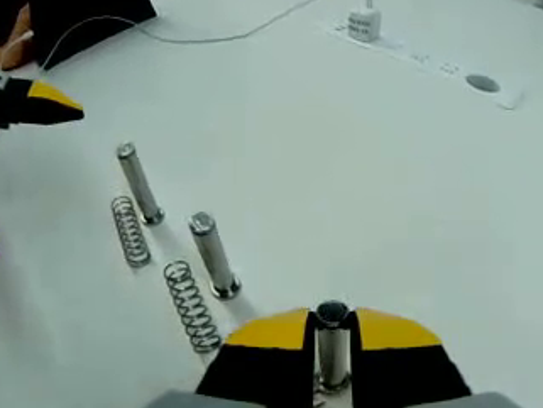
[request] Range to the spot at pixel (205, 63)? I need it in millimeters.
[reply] about 393 millimeters
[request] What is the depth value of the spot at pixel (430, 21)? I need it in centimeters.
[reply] about 47.4 centimeters
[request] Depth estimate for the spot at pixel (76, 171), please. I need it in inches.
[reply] about 10.8 inches
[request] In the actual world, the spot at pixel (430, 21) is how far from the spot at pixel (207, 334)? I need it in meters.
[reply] about 0.545 meters
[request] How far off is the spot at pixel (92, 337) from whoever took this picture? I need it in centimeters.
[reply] about 17.6 centimeters
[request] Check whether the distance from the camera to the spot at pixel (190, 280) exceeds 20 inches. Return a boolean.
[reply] false
